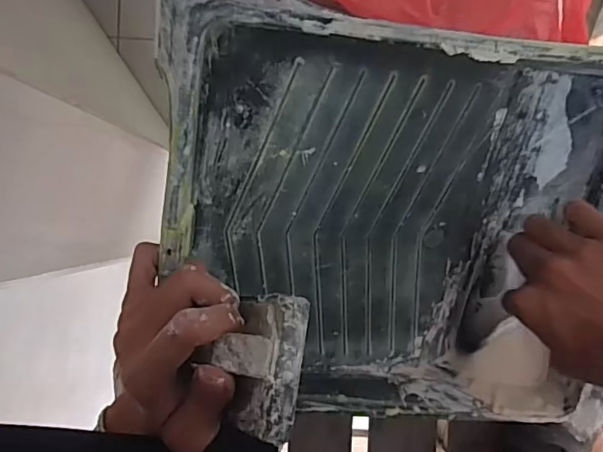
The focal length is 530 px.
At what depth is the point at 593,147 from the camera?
0.412m

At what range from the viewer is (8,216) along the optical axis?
0.546 m

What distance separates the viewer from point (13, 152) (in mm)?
540

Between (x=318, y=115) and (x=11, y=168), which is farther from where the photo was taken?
(x=11, y=168)

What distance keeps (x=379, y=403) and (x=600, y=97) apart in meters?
0.280

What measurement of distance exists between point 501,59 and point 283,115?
122 millimetres

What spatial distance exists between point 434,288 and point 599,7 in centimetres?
40.3

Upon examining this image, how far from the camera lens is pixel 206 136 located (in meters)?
0.310

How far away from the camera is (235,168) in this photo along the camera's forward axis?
1.061ft

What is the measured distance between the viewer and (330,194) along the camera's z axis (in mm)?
349

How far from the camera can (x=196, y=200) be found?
32.9cm

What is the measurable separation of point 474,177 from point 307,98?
13.9 cm

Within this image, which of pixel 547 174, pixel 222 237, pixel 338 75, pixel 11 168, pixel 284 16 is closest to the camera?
pixel 284 16

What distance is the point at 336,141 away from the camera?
0.332 metres

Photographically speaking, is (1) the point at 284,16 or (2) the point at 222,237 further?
(2) the point at 222,237

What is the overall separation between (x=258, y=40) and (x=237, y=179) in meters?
0.081

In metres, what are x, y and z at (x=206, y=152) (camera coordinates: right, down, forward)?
(-0.056, -0.043, 0.315)

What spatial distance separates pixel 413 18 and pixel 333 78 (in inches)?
3.08

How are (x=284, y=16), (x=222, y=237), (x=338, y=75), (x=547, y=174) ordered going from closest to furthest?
(x=284, y=16), (x=338, y=75), (x=222, y=237), (x=547, y=174)

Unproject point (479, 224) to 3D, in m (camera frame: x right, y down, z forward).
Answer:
(0.136, 0.000, 0.410)

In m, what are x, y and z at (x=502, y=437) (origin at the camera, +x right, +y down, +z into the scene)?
(0.175, 0.184, 0.458)

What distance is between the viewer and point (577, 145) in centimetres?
40.9
